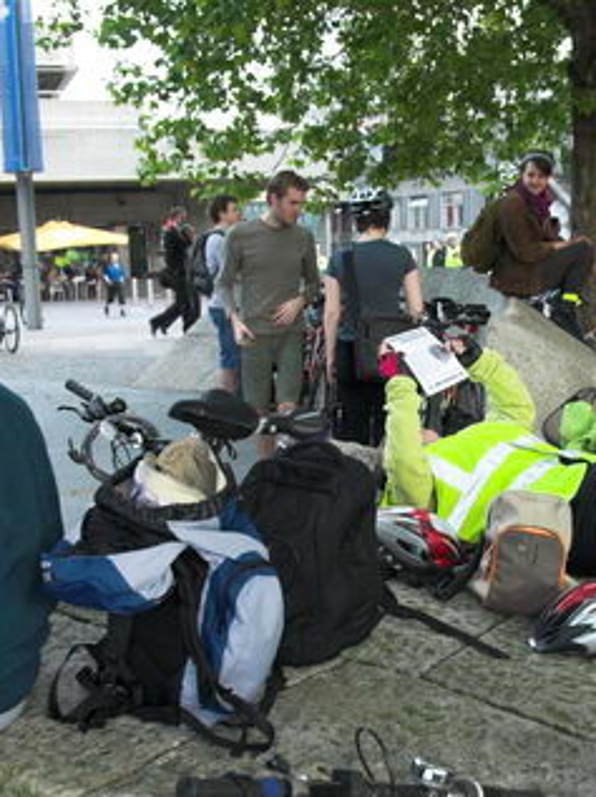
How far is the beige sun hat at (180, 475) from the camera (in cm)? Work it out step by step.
Opposite edges: (136, 490), (219, 460)
True span ≈ 26.0 cm
Span in pixels = √((219 − 136)² + (490 − 460)²) = 88 px
Focal length ≈ 1120 px
Distance from the camera = focal length × true span / span in pixels = 1120 × 26.0 / 88 = 330.9 cm
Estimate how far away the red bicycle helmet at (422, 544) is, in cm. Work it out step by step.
Opposite edges: (378, 542), (464, 543)
True span ≈ 32.9 cm
Span in pixels = √((464 − 378)² + (543 − 542)²) = 86 px
Distance from the camera = focal length × true span / span in pixels = 1120 × 32.9 / 86 = 428.5 cm
